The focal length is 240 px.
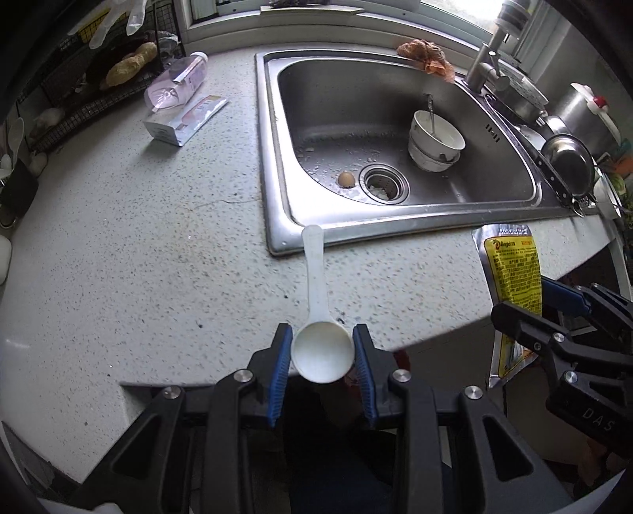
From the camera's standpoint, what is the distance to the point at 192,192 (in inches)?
7.58

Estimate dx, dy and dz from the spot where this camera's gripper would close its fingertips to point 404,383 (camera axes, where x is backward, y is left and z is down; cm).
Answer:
(6.3, -2.7, 0.3)

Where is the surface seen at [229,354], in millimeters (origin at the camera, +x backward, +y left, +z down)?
(-152, 63, 61)

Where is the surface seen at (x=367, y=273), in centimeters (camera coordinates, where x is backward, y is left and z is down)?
(-18.0, -3.6, 0.5)

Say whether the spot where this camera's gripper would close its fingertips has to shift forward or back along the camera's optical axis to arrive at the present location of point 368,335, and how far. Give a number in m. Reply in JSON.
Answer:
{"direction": "back", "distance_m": 0.031}

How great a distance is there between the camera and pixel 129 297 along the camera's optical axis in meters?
0.16

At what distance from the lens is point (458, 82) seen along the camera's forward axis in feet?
1.12

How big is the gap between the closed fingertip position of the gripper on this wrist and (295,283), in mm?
51

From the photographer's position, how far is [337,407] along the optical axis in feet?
2.62

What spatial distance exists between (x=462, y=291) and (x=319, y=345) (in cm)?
14.3

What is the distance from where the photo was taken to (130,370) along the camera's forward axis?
0.14 meters

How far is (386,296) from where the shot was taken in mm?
175

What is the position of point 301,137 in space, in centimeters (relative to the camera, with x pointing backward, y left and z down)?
(-46.3, 4.0, -27.4)

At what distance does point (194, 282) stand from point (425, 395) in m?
0.17

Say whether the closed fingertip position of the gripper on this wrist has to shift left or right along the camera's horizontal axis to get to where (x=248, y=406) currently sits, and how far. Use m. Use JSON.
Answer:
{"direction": "left", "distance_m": 0.023}

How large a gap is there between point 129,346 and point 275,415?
16.1cm

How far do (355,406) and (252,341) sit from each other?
82.8cm

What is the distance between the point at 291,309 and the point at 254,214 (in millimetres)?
83

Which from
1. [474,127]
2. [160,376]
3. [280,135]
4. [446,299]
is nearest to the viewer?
[160,376]

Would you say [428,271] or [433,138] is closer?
[428,271]

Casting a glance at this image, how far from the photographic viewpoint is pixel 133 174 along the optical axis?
0.645 feet

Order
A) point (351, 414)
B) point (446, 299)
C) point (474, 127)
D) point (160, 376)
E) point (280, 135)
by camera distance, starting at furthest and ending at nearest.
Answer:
1. point (351, 414)
2. point (474, 127)
3. point (280, 135)
4. point (446, 299)
5. point (160, 376)

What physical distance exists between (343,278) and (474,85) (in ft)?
1.73

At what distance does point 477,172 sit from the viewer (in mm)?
396

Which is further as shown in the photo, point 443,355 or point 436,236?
point 443,355

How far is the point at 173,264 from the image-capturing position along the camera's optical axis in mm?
169

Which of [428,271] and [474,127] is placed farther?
[474,127]
